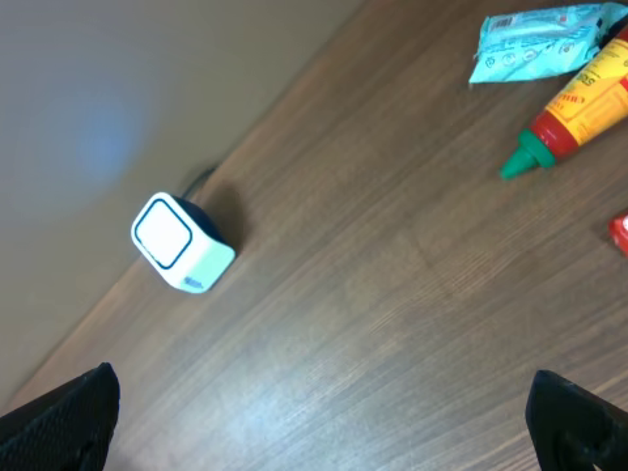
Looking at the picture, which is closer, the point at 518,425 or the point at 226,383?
the point at 518,425

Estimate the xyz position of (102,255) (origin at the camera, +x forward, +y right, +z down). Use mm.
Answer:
(690, -341, 33)

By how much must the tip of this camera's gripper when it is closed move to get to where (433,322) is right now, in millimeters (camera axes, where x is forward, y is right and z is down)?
(328, 118, 53)

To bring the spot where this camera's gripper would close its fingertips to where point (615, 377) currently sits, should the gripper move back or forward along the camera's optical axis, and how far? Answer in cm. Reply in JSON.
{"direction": "forward", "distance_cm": 23.7}

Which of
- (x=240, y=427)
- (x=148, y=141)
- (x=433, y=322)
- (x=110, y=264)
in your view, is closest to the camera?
(x=433, y=322)

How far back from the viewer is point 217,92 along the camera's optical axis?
1.854 feet

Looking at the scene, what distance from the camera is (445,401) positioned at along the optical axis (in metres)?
0.400

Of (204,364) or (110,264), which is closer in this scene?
(204,364)

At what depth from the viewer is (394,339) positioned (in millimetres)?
442

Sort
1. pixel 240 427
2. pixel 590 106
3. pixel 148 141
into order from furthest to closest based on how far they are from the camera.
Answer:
pixel 148 141 > pixel 240 427 > pixel 590 106

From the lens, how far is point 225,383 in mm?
556

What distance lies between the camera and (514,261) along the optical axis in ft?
1.289

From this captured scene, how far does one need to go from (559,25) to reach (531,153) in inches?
5.10

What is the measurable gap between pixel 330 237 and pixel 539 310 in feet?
0.788

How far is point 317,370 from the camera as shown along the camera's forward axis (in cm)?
48.4

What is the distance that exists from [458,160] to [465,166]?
1.1 cm

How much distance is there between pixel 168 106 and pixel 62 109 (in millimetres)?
119

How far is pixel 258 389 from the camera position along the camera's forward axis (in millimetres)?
524

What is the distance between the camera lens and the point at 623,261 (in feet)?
1.133

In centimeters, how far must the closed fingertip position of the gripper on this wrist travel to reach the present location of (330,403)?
40.1

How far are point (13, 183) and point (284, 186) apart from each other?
33.4 centimetres

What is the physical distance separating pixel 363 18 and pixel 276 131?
19.0cm

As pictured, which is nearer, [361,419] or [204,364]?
[361,419]

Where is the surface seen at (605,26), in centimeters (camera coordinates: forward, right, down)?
(37.2, 26.2, -18.8)

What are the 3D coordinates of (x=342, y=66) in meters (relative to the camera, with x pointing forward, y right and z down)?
(0.566, 0.038, -0.227)

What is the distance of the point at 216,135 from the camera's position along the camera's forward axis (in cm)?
61.8

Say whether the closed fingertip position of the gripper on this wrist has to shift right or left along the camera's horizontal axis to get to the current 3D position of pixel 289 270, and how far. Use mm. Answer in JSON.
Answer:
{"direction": "left", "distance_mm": 32}
